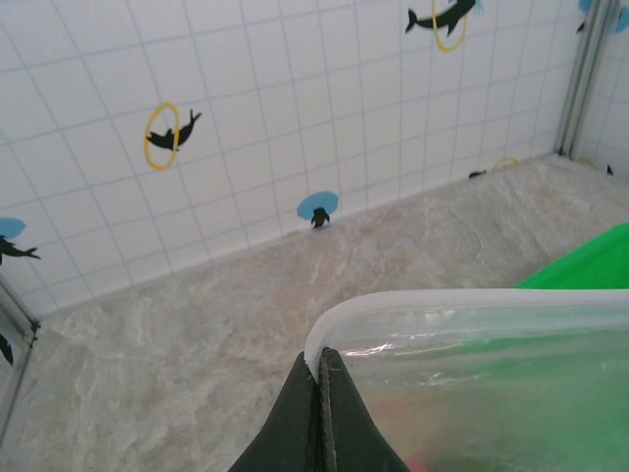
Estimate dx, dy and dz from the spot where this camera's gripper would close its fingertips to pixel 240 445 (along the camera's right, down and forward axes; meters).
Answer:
(-0.084, 0.201, 0.336)

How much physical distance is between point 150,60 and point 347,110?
0.33 metres

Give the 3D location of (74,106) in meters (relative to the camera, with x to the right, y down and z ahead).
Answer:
(-0.345, -0.189, 0.549)

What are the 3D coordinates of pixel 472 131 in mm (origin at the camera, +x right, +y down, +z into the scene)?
(343, -230, 828)

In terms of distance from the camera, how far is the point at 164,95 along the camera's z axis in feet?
1.92

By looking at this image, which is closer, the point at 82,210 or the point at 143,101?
the point at 143,101

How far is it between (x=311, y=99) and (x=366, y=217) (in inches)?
9.89

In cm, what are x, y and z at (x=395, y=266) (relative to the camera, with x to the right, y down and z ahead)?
(13.7, 4.8, 64.2)

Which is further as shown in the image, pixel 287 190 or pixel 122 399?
pixel 287 190

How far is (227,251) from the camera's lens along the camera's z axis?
76.0cm

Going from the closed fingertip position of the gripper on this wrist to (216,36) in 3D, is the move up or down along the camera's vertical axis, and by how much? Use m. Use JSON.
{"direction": "up", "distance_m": 0.332}

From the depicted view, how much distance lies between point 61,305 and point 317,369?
77.0 centimetres

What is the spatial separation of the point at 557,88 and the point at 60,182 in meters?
1.00

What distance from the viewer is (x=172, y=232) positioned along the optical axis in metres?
0.70

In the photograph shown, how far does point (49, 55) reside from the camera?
0.51 m

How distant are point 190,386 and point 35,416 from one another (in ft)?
0.67

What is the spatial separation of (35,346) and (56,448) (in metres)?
0.21

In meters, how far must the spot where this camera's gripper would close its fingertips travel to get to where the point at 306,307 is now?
0.51

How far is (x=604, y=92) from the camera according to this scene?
2.683ft

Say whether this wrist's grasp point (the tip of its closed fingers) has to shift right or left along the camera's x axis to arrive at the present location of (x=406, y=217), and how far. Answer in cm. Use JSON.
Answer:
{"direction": "right", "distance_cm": 18.1}

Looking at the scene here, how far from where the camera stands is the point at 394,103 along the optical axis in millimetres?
730

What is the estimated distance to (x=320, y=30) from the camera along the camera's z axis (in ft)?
2.03

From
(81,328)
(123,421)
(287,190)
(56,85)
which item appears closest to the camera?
(123,421)

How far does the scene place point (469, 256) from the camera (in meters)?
0.64

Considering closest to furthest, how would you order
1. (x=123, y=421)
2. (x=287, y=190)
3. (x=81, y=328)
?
(x=123, y=421) → (x=81, y=328) → (x=287, y=190)

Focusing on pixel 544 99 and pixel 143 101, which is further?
pixel 544 99

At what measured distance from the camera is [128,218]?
2.163 ft
